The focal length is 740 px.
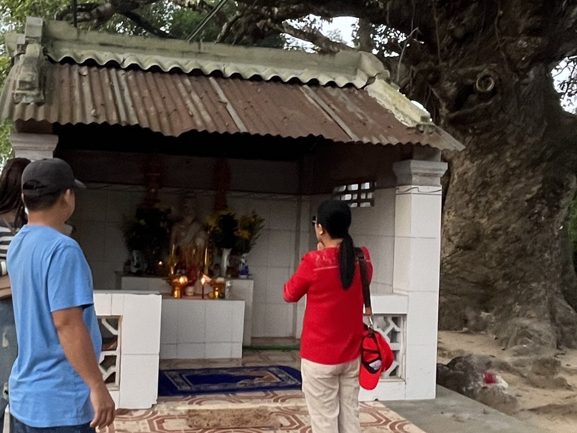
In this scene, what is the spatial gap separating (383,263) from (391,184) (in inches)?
31.9

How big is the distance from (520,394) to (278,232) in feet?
10.8

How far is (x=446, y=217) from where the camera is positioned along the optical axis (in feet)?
37.9

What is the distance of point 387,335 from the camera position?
6.54 meters

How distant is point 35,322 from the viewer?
2.88 m

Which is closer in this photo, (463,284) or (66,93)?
(66,93)

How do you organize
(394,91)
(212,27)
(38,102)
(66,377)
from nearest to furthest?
(66,377)
(38,102)
(394,91)
(212,27)

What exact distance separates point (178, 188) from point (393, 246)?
2.88 meters

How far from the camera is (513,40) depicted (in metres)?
9.91

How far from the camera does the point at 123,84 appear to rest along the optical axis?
6673 millimetres

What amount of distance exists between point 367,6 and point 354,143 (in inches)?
217

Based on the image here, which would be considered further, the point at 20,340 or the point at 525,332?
the point at 525,332

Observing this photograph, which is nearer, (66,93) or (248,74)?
(66,93)

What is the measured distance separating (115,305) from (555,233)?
25.4 ft

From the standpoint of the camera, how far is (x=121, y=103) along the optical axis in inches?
239

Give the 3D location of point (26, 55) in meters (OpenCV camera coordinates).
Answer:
(-2.22, -1.37, 6.18)

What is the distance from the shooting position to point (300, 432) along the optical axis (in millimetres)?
5399

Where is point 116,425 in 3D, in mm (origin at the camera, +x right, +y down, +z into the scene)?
(-1229, 1486, 5250)

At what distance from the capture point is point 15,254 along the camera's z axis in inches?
117

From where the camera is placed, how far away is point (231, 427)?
213 inches

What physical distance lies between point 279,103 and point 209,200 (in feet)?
7.56

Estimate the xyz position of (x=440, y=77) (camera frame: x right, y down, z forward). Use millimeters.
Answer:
(2131, -1960, 10590)

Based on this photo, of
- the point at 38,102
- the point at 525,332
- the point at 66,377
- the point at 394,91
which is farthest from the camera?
the point at 525,332
